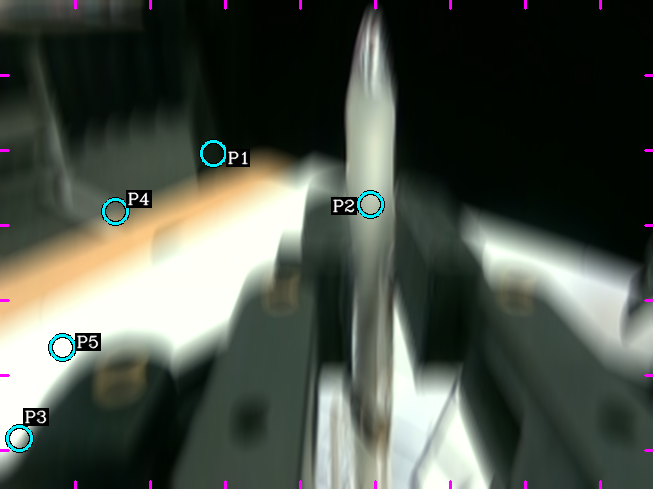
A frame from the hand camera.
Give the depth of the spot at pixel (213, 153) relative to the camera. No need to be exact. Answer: 1.59 metres
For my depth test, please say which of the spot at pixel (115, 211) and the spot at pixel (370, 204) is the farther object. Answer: the spot at pixel (115, 211)
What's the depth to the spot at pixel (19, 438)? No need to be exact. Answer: 0.28 metres
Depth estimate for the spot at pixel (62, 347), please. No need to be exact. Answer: 0.34 metres
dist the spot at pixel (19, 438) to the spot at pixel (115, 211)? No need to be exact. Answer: 1.64 metres
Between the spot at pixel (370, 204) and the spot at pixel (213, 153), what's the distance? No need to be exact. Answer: 1.57 metres
